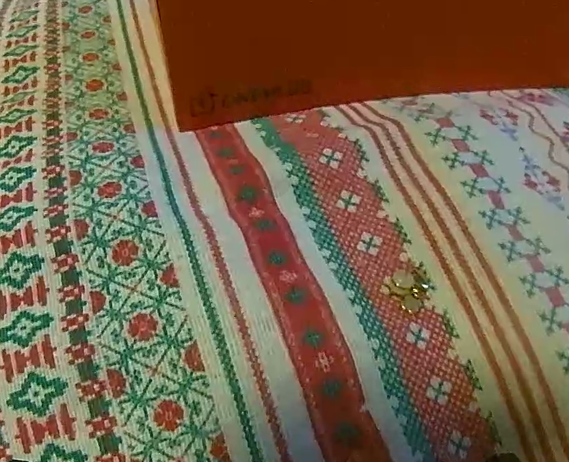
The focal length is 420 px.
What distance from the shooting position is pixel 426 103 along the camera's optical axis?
163 millimetres

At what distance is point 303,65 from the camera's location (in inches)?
5.96

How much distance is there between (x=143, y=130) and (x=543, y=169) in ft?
0.421

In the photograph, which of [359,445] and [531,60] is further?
[531,60]

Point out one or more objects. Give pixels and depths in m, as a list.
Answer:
- patterned knitted-look cloth (100, 327): 0.109 m
- red box (373, 32): 0.148 m

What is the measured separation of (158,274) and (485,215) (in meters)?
0.088

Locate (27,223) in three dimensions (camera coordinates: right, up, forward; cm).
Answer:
(-7.4, 0.4, 12.8)

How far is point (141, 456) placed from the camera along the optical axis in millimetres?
93

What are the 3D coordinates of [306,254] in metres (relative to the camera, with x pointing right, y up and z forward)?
(0.006, -0.006, 0.122)

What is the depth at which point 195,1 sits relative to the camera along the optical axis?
0.126 meters

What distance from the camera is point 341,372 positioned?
4.09 inches

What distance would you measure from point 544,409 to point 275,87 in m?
0.122

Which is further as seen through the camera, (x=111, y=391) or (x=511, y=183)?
(x=511, y=183)

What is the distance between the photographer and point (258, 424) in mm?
97

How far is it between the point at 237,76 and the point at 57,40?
0.105 metres

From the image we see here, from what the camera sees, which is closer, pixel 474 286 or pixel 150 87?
pixel 474 286

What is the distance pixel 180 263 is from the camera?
119mm

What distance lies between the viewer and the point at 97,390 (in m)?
0.102
